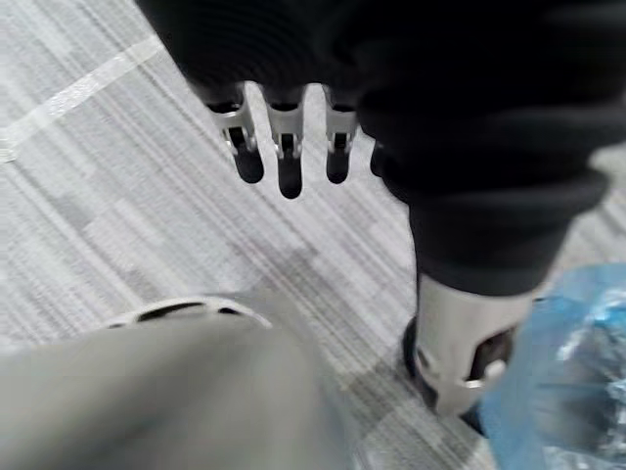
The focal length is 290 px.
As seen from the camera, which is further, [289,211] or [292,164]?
[289,211]

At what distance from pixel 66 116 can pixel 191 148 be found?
20.8cm

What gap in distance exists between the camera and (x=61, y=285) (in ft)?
1.500

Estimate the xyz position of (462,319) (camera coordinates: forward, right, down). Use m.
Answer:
(0.060, 0.028, 0.016)

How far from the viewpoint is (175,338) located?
0.490ft

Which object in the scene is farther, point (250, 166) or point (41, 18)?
point (41, 18)

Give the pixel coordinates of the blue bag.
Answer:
(558,391)

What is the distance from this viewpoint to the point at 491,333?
0.198 ft

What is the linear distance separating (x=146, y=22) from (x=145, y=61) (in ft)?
0.299

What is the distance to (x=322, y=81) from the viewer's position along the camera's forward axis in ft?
0.226

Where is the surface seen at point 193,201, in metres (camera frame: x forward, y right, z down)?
(0.518, -0.228, -0.071)

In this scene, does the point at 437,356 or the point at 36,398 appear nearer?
the point at 437,356

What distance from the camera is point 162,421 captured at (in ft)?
0.424

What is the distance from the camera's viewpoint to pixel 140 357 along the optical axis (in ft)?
0.446

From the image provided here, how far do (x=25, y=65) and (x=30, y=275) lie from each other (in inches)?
14.51

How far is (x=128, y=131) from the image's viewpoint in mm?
518

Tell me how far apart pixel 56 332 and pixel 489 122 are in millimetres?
607

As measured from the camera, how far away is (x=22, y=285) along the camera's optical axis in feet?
1.465
